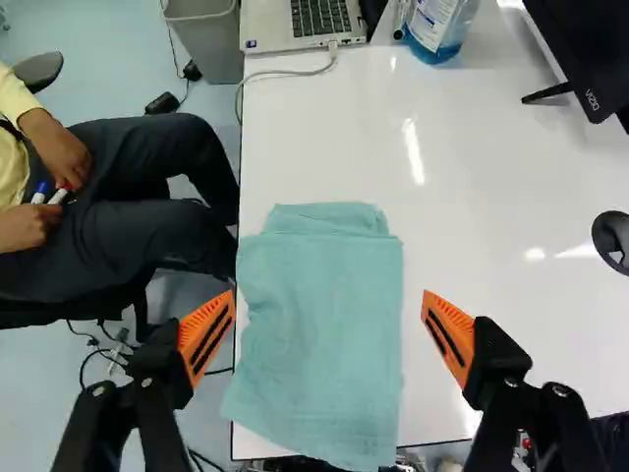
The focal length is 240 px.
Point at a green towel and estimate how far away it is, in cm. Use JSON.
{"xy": [329, 315], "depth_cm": 26.3}
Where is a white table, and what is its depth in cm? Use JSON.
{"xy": [491, 236], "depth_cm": 30.0}
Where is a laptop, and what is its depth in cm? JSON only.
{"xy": [314, 22], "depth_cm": 41.5}
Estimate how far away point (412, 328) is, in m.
0.269
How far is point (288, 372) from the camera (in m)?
0.240
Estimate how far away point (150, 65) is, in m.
1.522
